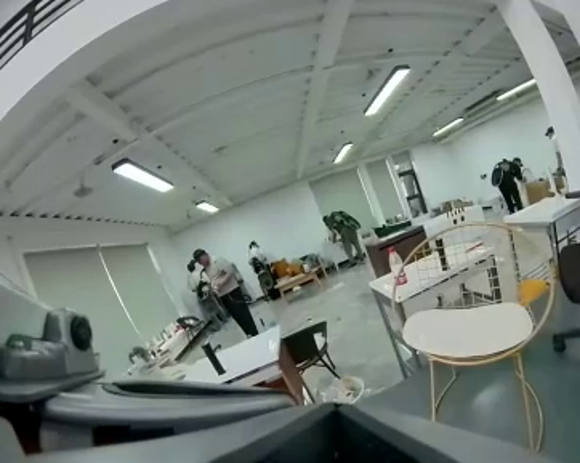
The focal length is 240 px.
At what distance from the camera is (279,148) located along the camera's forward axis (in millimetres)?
4597

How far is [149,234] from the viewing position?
5.835 metres

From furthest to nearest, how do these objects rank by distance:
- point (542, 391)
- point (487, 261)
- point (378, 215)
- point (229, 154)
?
point (378, 215) > point (229, 154) > point (487, 261) > point (542, 391)

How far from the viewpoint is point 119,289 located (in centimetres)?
412.6

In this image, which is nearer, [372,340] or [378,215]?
[372,340]

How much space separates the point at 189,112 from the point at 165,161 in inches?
41.77

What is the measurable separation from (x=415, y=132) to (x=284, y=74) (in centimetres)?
413.9

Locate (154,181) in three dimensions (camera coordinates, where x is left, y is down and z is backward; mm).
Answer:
(1658, -649, -2945)

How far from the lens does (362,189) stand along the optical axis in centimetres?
552.5

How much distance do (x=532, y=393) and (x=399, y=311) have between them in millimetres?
713

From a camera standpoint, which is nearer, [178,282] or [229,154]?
[229,154]

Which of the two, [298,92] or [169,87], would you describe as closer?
[169,87]

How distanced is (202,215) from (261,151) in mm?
2509

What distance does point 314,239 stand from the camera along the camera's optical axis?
5.659 metres

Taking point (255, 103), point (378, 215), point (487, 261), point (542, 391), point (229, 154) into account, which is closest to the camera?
point (542, 391)

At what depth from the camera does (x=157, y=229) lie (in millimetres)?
6228

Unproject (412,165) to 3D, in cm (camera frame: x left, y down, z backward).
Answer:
(-276.5, -163.7, -525.1)

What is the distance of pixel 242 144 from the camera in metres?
3.916

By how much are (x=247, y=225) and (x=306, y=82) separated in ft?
12.006

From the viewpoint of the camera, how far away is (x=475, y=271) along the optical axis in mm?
1068

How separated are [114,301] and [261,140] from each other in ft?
12.169

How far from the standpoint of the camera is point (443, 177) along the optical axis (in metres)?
5.104

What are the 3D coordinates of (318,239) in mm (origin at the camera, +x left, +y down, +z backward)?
(-644, 175, -5651)
